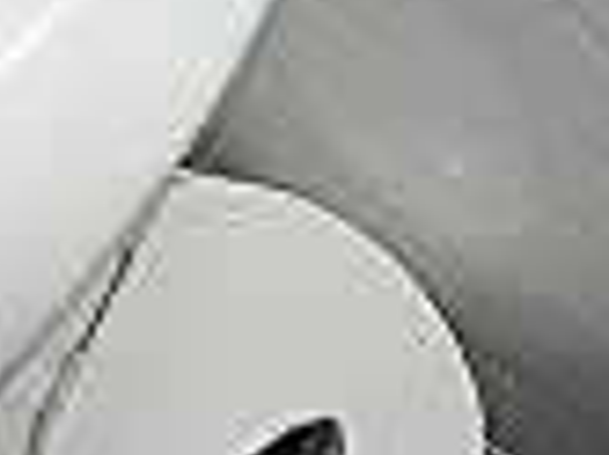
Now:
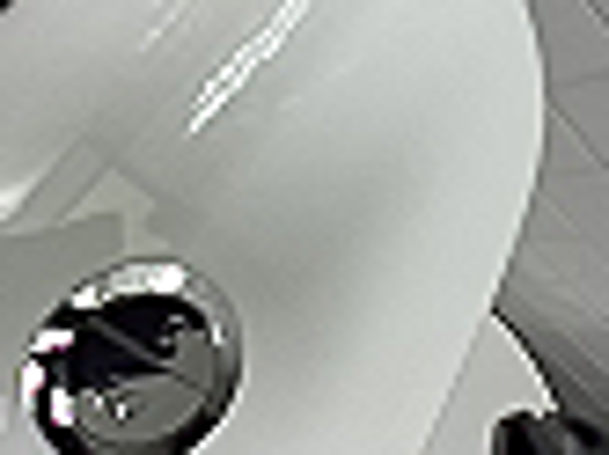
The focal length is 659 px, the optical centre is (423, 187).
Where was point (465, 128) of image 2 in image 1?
out of view
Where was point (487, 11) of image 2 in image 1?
out of view
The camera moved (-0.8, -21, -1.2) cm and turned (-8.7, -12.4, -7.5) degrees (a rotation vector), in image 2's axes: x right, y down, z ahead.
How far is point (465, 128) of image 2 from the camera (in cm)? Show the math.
Same point in image 1: out of view, so can't triangulate
Depth ~ 29.0 cm
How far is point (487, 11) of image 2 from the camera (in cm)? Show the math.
Same point in image 1: out of view, so can't triangulate
Depth ~ 30.0 cm
